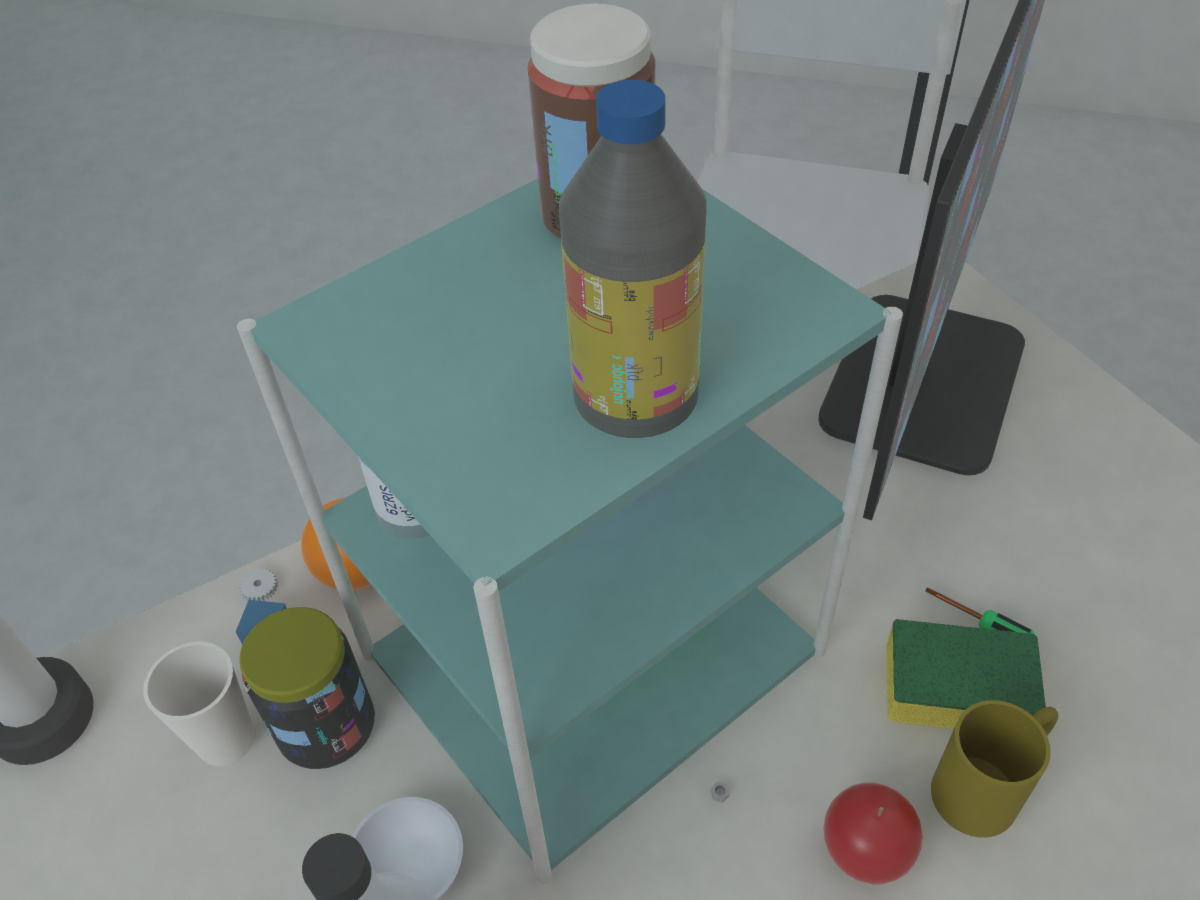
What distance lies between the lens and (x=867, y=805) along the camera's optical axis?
30.86 inches

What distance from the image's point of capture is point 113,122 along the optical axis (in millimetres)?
3208

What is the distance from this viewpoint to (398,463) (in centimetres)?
58.7

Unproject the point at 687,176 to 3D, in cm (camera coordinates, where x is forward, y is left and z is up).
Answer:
(50.6, -4.0, 12.5)

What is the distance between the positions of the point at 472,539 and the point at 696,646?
0.425 m

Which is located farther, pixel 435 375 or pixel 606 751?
pixel 606 751

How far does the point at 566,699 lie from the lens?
0.699m

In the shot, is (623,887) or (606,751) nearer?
(623,887)

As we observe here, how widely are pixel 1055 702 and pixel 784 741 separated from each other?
224 millimetres

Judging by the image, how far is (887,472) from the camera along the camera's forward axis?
918mm

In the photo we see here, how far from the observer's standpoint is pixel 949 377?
1128 millimetres

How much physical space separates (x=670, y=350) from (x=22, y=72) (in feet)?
11.693

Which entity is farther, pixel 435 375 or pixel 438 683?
pixel 438 683

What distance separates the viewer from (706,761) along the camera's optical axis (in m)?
0.877

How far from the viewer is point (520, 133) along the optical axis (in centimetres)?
309.6

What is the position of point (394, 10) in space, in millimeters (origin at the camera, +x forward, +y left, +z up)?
(3438, 637, 1363)

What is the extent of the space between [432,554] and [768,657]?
0.313m

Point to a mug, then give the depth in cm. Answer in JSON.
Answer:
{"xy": [999, 756], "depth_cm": 84.9}

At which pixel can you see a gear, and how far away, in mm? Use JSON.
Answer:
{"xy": [258, 579], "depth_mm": 997}
